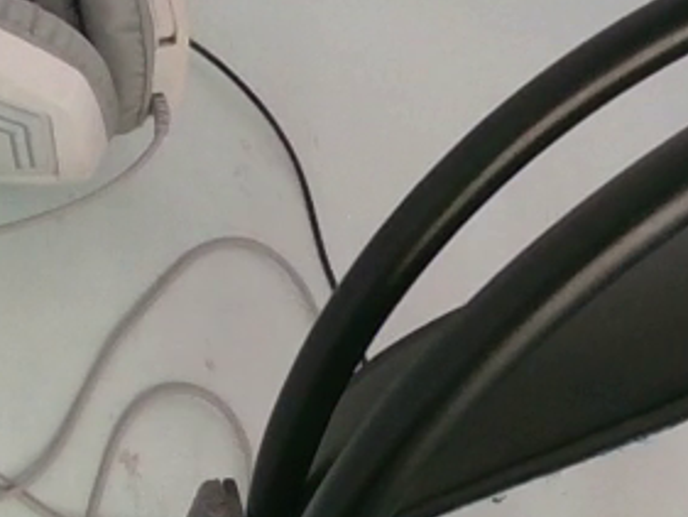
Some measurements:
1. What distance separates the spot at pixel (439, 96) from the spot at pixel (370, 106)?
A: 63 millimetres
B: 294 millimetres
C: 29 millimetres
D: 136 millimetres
A: 63 millimetres
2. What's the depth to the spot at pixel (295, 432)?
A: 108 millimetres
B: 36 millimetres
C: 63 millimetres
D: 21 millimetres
A: 108 millimetres
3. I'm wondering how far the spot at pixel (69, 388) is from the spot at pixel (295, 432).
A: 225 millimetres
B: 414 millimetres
B: 414 millimetres
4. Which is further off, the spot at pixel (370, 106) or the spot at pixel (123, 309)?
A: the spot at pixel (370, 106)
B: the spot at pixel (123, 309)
A: the spot at pixel (370, 106)
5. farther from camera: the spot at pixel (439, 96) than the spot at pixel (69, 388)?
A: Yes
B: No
A: Yes
